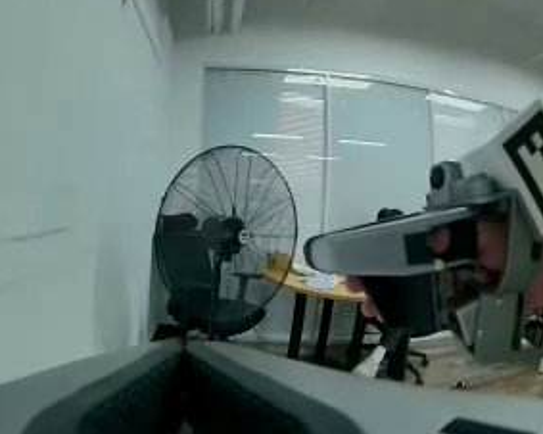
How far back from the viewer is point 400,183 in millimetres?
2760

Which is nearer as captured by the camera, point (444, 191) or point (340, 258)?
point (340, 258)

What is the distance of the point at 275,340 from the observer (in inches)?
104.80

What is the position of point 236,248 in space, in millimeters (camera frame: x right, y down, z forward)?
(-154, 147, 1330)

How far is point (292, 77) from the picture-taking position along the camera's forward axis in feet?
8.291

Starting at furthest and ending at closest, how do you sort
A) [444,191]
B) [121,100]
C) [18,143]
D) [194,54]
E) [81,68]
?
[194,54], [121,100], [81,68], [18,143], [444,191]

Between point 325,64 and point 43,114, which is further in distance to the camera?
point 325,64

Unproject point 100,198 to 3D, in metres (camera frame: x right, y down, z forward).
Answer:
(-0.630, -0.063, 0.948)

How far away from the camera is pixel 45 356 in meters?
0.585

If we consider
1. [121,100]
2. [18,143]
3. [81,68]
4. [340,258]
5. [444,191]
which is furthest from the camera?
[121,100]

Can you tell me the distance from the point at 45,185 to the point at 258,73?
7.552ft

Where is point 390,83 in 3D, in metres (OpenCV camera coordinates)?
(1.210, -1.253, 2.717)

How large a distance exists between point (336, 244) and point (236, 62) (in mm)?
2660

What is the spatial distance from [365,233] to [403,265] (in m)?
0.031

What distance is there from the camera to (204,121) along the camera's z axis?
239.5 centimetres

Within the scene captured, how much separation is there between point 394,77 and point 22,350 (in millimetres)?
3316

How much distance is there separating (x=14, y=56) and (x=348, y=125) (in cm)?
261.1

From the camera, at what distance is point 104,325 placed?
1.053 meters

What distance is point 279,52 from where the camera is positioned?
98.05 inches

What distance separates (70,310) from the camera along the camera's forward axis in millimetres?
737

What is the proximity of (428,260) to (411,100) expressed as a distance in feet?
10.237

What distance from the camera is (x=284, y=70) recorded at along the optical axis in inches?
98.29

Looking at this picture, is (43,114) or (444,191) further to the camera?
(43,114)
